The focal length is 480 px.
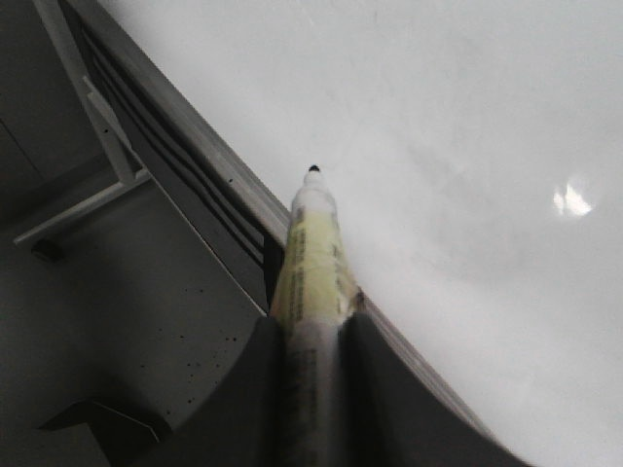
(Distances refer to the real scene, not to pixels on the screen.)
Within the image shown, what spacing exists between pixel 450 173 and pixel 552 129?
1.95 inches

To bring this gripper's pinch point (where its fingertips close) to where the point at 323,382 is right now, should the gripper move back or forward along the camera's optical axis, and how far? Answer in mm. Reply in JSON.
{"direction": "back", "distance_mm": 24}

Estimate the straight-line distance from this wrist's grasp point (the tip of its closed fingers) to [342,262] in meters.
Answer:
0.03

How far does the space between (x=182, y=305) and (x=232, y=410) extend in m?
1.11

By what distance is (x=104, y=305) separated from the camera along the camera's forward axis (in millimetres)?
1118

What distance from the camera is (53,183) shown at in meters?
1.16

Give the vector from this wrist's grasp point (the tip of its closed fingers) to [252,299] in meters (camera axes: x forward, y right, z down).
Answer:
(0.535, -0.087, 0.072)

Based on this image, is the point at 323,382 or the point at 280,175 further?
the point at 280,175

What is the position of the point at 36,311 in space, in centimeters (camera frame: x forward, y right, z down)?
(110.1, -63.8, 20.2)

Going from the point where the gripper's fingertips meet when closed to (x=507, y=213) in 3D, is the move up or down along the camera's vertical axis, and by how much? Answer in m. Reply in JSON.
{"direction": "up", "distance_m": 0.037}

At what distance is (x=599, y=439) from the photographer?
0.22 metres

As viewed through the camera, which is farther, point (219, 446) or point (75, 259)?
point (75, 259)

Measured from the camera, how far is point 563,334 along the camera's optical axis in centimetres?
22.2

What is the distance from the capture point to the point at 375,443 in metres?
0.07

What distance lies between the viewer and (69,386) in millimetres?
1023

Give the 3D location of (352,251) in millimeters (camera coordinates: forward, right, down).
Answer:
(280, 22, 17)

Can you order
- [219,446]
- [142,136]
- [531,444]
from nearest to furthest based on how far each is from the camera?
1. [219,446]
2. [531,444]
3. [142,136]

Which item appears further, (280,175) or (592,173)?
(280,175)

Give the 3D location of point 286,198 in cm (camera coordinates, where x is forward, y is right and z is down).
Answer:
(30.2, -1.8, -1.6)

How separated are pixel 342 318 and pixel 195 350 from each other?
3.400 ft

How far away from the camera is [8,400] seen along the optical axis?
1.00m

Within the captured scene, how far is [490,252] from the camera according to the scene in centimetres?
23.6

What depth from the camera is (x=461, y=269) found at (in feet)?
0.80

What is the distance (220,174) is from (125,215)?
1009mm

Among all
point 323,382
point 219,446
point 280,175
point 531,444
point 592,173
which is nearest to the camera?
point 219,446

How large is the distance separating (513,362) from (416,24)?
0.576ft

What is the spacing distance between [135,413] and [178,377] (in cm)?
10.6
